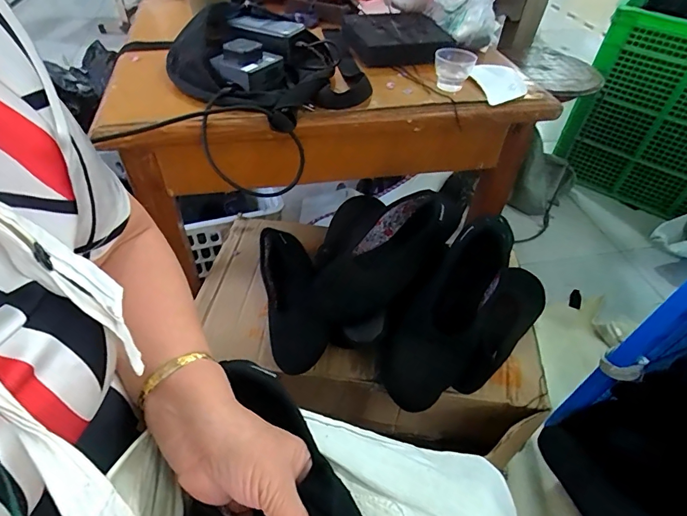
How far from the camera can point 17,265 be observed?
0.630ft

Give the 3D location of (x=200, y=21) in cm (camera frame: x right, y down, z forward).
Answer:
(-19.5, -32.2, 56.2)

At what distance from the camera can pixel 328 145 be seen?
1.812ft

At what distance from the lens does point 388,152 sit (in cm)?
57.2

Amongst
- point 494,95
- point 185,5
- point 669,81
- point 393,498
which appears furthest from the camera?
point 669,81

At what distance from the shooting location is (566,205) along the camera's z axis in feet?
4.323

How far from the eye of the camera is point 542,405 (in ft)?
1.920

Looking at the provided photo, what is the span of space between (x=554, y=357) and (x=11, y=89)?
101.9cm

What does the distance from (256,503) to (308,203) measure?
3.424 feet

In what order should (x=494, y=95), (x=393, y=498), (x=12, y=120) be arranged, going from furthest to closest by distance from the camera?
1. (x=494, y=95)
2. (x=393, y=498)
3. (x=12, y=120)

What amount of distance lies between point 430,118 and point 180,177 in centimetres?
34.5

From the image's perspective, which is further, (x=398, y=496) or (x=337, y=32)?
(x=337, y=32)

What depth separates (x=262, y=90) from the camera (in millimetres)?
518

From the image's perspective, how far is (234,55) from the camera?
0.536 meters

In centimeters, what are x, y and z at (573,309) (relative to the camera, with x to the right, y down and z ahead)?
(56.6, 12.7, 101.4)

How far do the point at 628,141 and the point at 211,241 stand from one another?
1216 mm

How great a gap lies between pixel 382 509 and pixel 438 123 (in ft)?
1.506

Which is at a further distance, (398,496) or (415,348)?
(415,348)

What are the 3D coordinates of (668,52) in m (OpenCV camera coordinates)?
(0.830, -0.526, 1.056)

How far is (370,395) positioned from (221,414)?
1.169ft

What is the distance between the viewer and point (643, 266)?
1.135m

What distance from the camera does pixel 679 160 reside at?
121.8 cm

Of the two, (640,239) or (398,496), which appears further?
(640,239)
